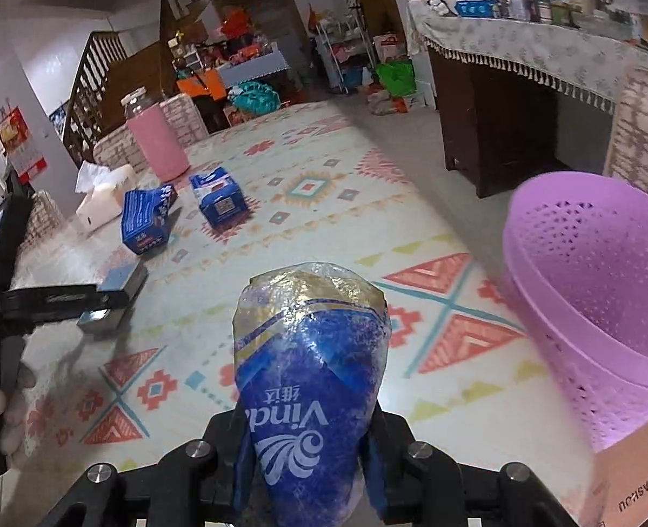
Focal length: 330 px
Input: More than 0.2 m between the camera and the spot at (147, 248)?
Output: yep
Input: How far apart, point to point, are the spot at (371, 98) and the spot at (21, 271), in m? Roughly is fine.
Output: 2.95
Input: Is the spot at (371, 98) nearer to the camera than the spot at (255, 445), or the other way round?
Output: spot at (255, 445)
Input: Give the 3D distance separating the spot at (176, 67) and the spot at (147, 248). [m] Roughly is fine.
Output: 2.88
